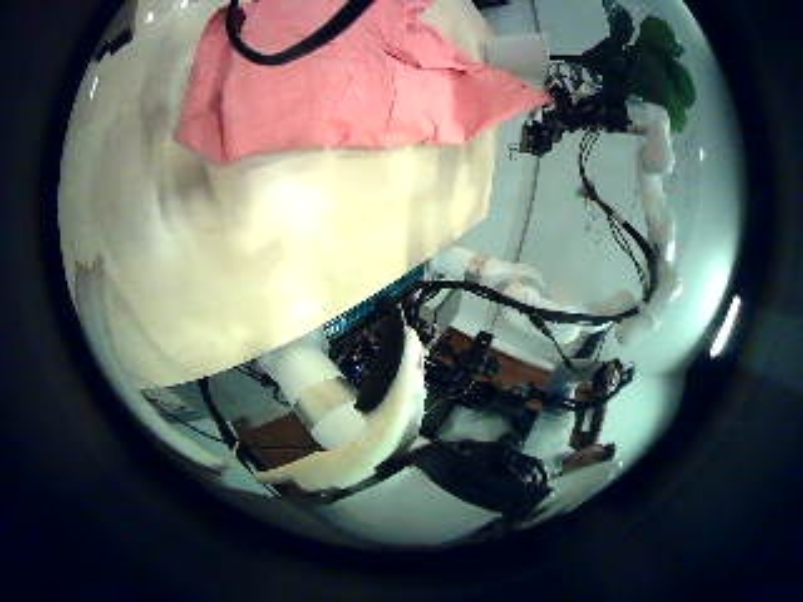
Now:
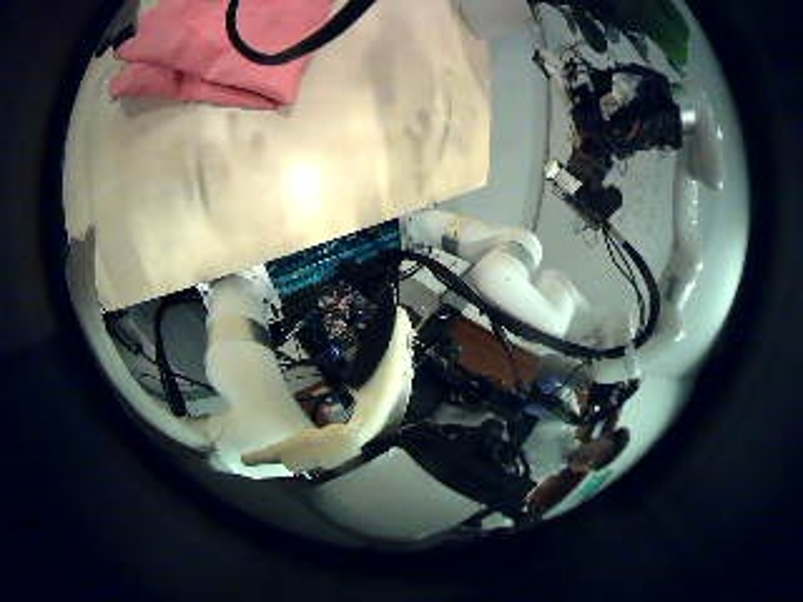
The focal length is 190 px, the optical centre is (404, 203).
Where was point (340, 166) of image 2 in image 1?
[398, 225]
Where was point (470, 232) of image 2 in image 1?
[489, 267]
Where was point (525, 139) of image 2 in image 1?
[517, 168]
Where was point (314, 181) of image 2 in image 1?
[379, 242]
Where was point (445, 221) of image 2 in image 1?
[467, 260]
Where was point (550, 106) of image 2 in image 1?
hidden
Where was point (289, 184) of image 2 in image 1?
[360, 248]
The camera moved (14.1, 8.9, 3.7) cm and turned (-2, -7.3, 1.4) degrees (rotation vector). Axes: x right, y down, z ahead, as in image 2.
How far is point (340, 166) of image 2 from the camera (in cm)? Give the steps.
Same point in image 1: (398, 225)
Lens distortion: small
With the camera's turn undone = (398, 225) rotated by (2, 7.3, -1.4) degrees = (423, 218)
Disparity in x = 423 − 340 = 83 px
Pixels from centre = 423 − 404 = 19 px
Depth = (focal length × move right − pixels from centre × move ahead) ÷ disparity = (190 × 14.1 − 19 × 3.7) ÷ 83 = (2679 − 70.3) ÷ 83 = 2608.7 ÷ 83 = 31.4 cm
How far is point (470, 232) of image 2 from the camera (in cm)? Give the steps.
Same point in image 1: (489, 267)
Lens distortion: too large to triangulate
Depth ≈ 37.8 cm
